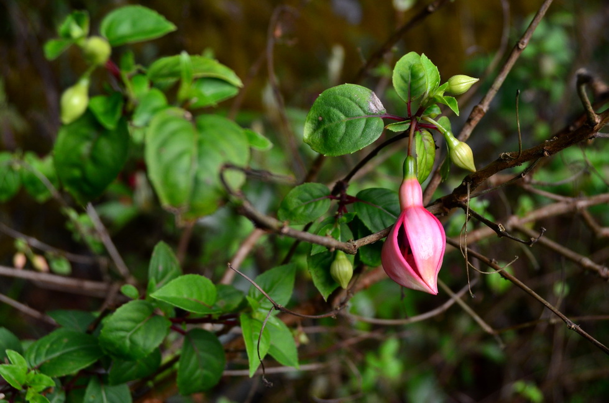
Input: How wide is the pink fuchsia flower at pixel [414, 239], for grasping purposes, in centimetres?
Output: Approximately 2.4 centimetres.
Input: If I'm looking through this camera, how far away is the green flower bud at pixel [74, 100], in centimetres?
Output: Approximately 28.4 centimetres.
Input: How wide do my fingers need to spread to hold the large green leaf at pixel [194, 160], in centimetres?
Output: Approximately 4.2 centimetres.
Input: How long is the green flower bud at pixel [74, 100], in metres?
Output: Approximately 0.026 metres.
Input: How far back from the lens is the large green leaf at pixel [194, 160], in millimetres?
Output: Approximately 230 millimetres.
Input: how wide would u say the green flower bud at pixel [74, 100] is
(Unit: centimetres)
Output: Approximately 1.4 centimetres.
